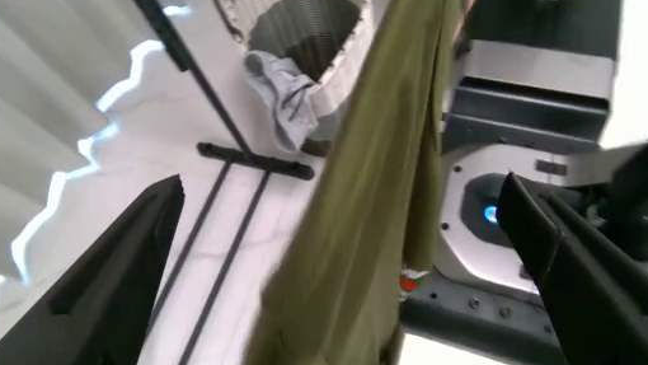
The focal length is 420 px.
For point <15, 9> versus point <201, 54>, the deeper object is point <201, 54>.
A string stretched from point <493, 296> to point <51, 151> would measure 1.42 m.
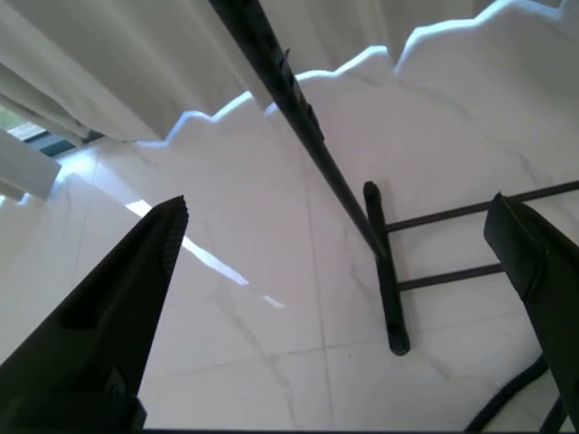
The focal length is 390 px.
For point <380, 70> versus point <52, 145>, the deeper object is point <52, 145>.
A string stretched from point <222, 344> to point <328, 414> would measure 0.30 m.
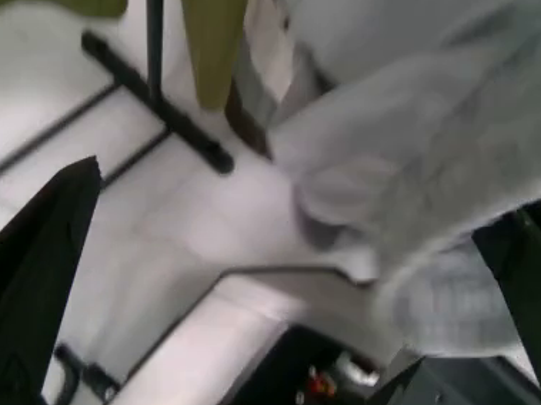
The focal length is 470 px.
For point <477, 401> versus point <341, 315>, the deeper object is point <341, 315>.
A string stretched from point <477, 401> to point <341, 315> would measure 0.25 m.
